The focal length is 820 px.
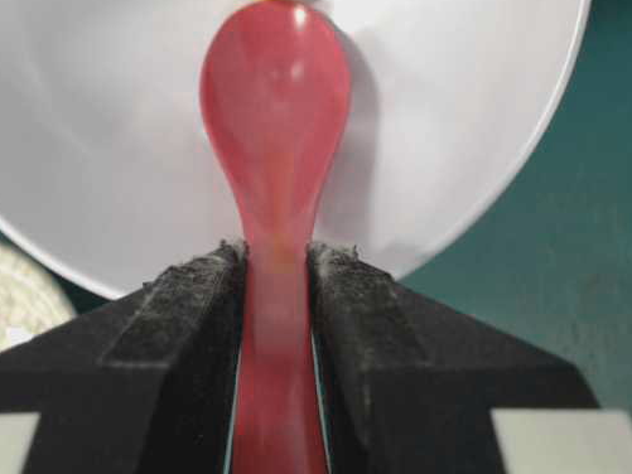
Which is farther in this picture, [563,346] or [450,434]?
[563,346]

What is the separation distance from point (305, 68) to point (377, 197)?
3.6 cm

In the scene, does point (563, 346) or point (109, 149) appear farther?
point (563, 346)

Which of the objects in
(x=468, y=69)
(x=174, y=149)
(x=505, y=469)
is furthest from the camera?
(x=174, y=149)

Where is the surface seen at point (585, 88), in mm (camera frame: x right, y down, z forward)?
(72, -40, 221)

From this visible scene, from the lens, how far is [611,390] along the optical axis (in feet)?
0.787

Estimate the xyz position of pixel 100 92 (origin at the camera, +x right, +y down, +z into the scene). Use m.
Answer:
(-0.056, -0.038, 0.212)

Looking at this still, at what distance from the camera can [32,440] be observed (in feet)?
0.242

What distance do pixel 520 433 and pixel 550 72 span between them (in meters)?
0.104

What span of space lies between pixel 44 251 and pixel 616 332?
157 mm

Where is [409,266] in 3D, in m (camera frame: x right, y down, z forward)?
(0.019, 0.006, 0.171)

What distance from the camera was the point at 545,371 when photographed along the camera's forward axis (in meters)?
0.085

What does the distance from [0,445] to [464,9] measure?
0.497ft

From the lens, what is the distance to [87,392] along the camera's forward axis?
80 mm

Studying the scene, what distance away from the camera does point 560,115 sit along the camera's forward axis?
8.79 inches

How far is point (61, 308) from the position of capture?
23.3cm

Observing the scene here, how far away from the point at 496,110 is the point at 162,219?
0.084 metres

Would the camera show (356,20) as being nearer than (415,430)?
No

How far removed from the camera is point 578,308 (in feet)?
0.774

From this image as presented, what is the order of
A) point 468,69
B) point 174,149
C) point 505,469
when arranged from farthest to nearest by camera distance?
point 174,149
point 468,69
point 505,469

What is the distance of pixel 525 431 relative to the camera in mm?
77

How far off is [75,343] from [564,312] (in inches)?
6.83

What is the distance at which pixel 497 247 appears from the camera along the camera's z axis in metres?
0.236
